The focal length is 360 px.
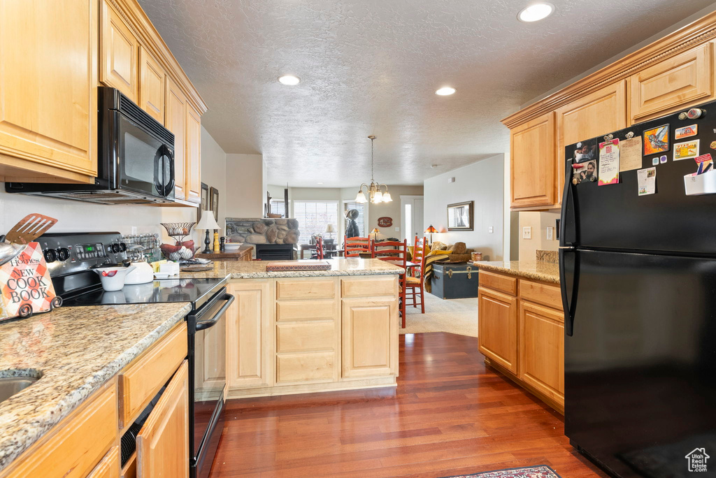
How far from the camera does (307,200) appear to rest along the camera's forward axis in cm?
1124

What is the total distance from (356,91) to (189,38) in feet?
4.73

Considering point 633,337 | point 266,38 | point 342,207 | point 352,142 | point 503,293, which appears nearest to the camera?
point 633,337

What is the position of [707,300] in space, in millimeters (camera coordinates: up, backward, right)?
(-222, -1273, 1255)

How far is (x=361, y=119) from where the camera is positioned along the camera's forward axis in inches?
163

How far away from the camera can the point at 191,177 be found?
2.77m

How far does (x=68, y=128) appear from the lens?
1201 mm

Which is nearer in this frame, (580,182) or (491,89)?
(580,182)

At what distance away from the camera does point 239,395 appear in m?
2.52

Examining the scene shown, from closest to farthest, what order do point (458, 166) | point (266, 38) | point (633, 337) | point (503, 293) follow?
1. point (633, 337)
2. point (266, 38)
3. point (503, 293)
4. point (458, 166)

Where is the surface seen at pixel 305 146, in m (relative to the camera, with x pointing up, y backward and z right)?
(1.43, -5.48, -0.80)

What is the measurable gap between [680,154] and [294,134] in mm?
4125

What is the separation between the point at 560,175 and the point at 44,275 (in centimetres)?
304

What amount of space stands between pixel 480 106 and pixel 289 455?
3511mm

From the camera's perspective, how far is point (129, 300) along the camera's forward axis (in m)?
1.49

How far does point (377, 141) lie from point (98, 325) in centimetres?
453

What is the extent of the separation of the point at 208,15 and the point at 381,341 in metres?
2.37

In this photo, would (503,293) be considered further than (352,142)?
No

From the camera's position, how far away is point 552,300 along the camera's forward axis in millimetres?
2244

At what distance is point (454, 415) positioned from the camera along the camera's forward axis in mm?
2295

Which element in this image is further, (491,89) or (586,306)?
(491,89)

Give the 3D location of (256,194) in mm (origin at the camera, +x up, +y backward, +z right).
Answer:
(741, -5926, -1686)

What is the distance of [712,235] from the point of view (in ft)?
4.12
